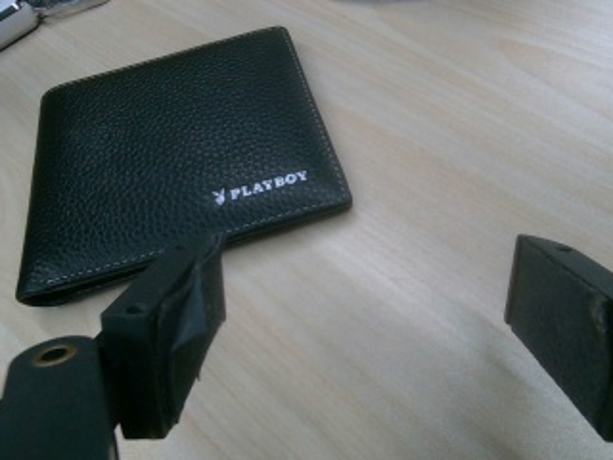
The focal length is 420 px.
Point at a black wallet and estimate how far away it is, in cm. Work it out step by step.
Location: (184, 148)
Edge pixels: (29, 204), (317, 109)
Apparent size = sqrt((317 - 29)^2 + (204 - 109)^2) = 303 px
True size: about 11.4 cm
Distance = focal length * true size / apparent size = 420 * 11.4 / 303 = 15.8 cm
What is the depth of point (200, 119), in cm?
16.3
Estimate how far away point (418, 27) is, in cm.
18.9
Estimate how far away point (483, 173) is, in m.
0.148
